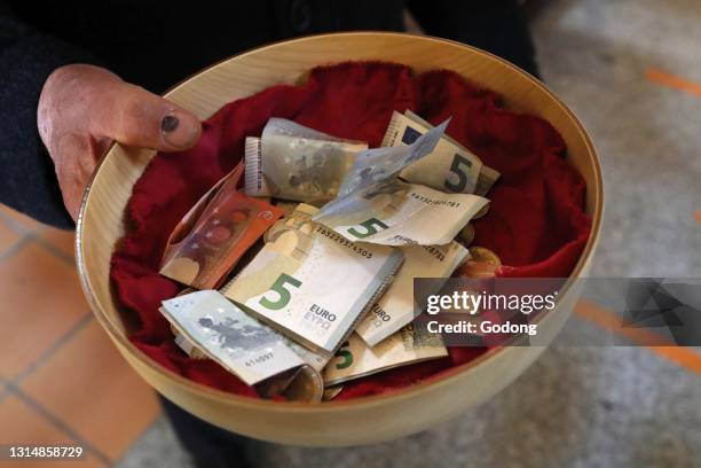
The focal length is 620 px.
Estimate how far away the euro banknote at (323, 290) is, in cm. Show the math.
Edge pixels: (384, 245), (313, 351)
True size ≈ 9.8 cm
Size in the image = √((384 − 313)² + (351 − 245)²) = 128 px
Depth = focal length × true size / size in the image = 620 × 9.8 / 128 = 47.5 cm
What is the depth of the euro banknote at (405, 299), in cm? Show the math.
Edge pixels: (455, 240), (367, 344)
True size ≈ 10.2 cm
Size in the image = √((455 − 367)² + (344 − 240)²) = 136 px
Depth = focal length × true size / size in the image = 620 × 10.2 / 136 = 46.5 cm
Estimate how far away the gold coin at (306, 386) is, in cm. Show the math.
Edge pixels: (284, 391), (324, 391)
True size ≈ 2.7 cm
Size in the image = 324 − 284 = 40 px
Depth = focal length × true size / size in the image = 620 × 2.7 / 40 = 41.9 cm
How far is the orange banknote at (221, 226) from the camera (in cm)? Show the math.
Edge pixels: (241, 177), (159, 270)
True size ≈ 10.2 cm
Size in the image = √((241 − 159)² + (270 − 177)²) = 124 px
Depth = focal length × true size / size in the image = 620 × 10.2 / 124 = 51.0 cm
